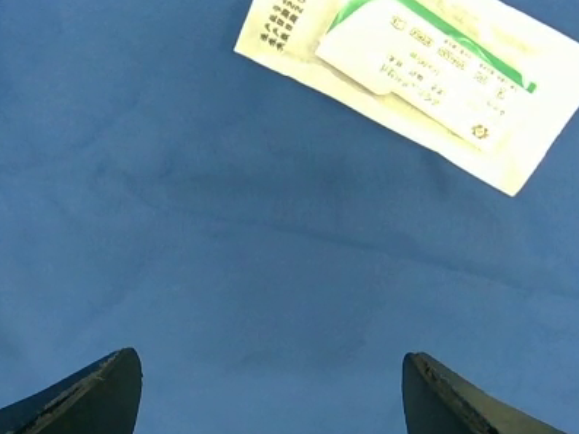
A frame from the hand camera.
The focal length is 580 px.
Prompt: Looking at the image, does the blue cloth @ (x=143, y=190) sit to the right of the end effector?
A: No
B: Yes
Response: A

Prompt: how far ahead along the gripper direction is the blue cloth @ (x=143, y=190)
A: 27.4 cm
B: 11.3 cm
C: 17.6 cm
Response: B

